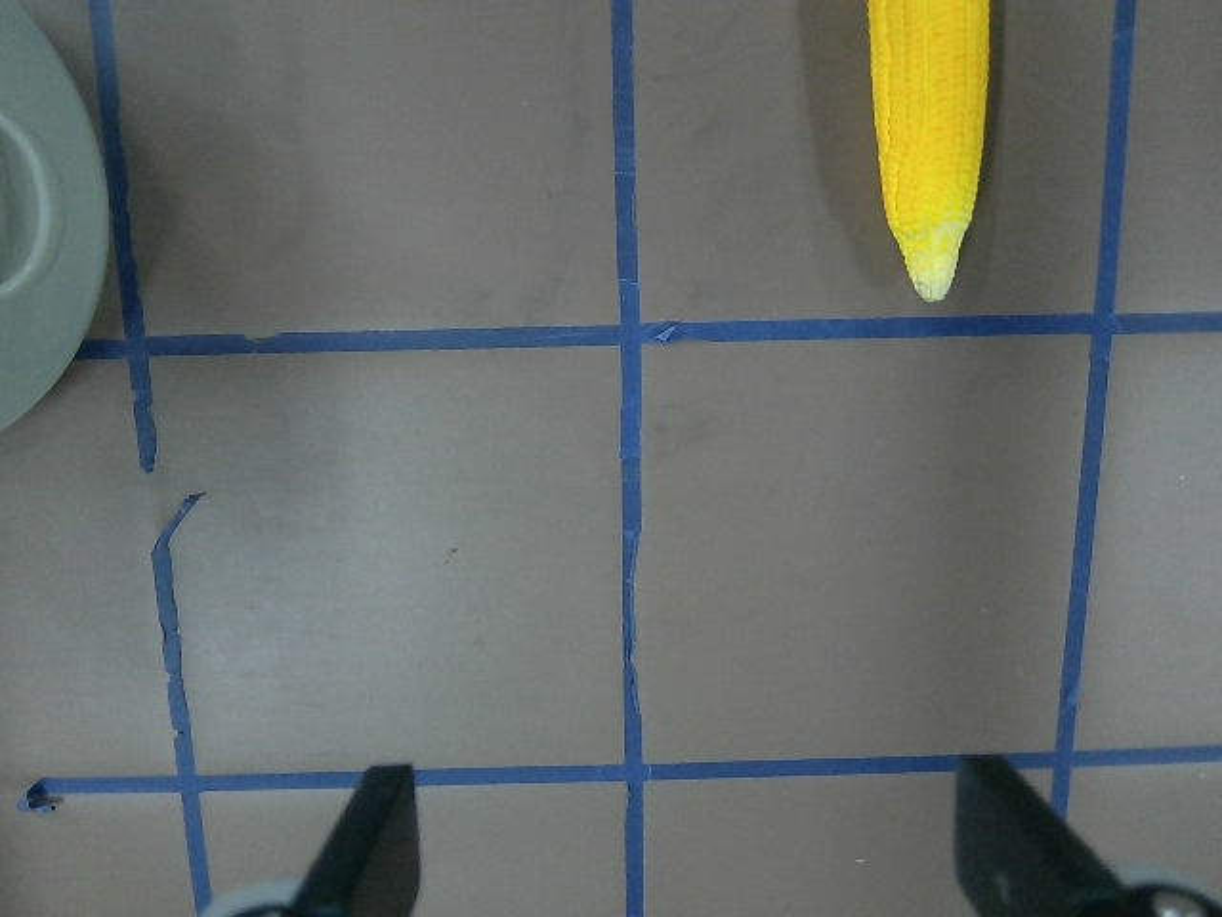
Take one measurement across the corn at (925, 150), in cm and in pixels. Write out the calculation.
True size ≈ 4.5 cm
Edge pixels: (877, 150), (984, 150)
Apparent size = 984 - 877 = 107 px
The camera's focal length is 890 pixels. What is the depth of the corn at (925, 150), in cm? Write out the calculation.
Distance = focal length · true size / apparent size = 890 · 4.5 / 107 = 37.4 cm
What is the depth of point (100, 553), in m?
0.458
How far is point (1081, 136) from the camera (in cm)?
42.5
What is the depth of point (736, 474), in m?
0.455
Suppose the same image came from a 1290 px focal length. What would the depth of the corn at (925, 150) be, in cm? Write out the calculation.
Distance = focal length · true size / apparent size = 1290 · 4.5 / 107 = 54.3 cm
